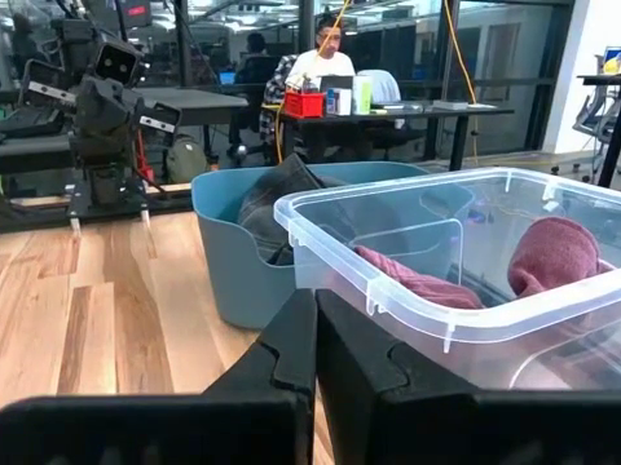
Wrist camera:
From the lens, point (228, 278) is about 0.366 metres away.
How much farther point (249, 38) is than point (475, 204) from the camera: 3.022 metres.
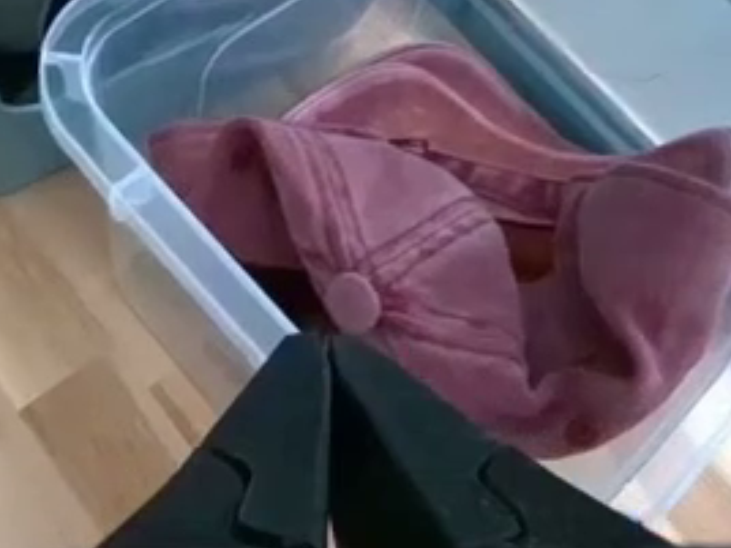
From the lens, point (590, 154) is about 0.417 metres away.
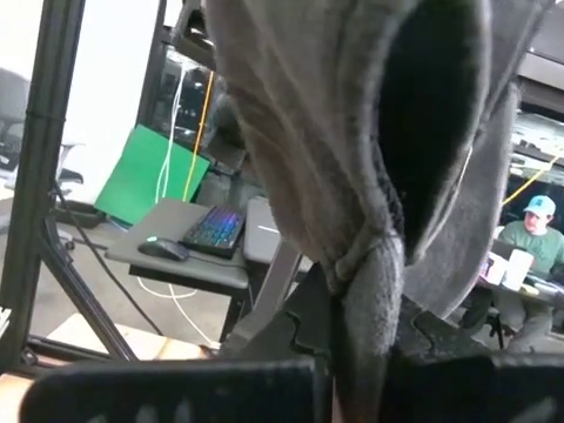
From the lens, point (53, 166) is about 0.546 metres away.
